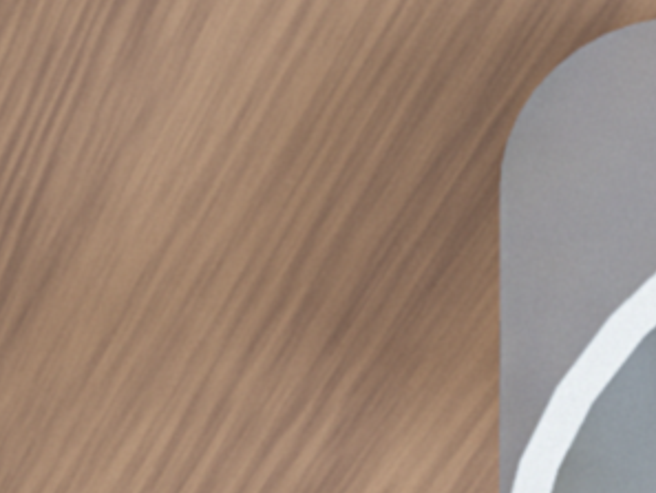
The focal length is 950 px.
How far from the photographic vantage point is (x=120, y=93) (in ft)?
0.566

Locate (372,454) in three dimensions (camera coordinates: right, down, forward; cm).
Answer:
(0.9, 4.4, 20.0)

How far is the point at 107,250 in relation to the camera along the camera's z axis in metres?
0.185

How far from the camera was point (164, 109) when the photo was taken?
17.3 centimetres

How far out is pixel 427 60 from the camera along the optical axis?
0.550ft

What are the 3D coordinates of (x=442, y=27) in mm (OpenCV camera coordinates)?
(20, -38, 165)

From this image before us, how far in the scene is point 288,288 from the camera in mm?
186

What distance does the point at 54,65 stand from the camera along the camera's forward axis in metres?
0.171

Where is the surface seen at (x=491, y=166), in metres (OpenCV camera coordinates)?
(0.030, -0.015, 0.175)

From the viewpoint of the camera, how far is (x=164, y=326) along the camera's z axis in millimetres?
191

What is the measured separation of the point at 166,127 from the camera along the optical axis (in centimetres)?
17.4

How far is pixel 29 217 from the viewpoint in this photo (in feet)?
0.600
